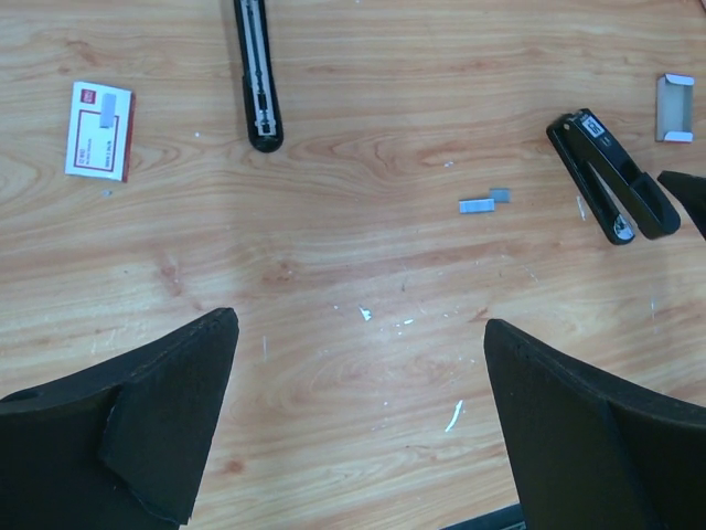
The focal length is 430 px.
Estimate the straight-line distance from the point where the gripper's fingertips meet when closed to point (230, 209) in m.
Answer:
0.244

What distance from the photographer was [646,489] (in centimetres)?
6.4

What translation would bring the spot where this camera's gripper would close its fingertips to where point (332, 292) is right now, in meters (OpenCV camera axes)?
(-0.023, 0.002, 0.234)

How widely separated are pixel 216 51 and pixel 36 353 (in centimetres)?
27.6

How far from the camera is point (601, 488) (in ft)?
0.247

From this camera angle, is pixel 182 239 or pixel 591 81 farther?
pixel 591 81

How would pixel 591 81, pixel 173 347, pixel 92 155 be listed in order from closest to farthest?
pixel 173 347 < pixel 92 155 < pixel 591 81

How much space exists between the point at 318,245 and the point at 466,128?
18.0cm

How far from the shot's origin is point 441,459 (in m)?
0.419

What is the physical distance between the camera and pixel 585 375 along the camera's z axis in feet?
0.304

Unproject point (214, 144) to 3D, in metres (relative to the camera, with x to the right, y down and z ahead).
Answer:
(-0.119, -0.102, 0.351)

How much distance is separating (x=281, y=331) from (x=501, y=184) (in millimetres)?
252

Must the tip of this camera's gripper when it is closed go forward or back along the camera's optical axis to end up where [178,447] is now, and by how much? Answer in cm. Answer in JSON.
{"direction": "back", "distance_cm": 4.4}

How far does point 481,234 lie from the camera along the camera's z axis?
0.418 metres

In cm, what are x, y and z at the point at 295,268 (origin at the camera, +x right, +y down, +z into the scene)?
(-5.6, 0.0, 37.4)

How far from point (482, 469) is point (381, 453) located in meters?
0.112

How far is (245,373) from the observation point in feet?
1.205

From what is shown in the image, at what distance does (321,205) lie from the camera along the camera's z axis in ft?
1.236

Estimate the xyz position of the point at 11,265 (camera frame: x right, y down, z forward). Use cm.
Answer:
(-26.1, -0.3, 31.9)

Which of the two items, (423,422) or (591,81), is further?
(591,81)

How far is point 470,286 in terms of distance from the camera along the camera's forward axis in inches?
16.45

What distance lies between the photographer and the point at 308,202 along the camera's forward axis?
374 mm

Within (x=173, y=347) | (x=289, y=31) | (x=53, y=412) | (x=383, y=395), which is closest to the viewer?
(x=53, y=412)

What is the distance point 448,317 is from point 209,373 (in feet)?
1.039

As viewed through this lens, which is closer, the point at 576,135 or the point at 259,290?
the point at 259,290

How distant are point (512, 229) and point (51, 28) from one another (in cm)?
42.0

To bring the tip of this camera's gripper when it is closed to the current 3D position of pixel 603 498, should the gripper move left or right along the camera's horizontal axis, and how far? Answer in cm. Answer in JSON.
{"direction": "right", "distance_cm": 4.3}
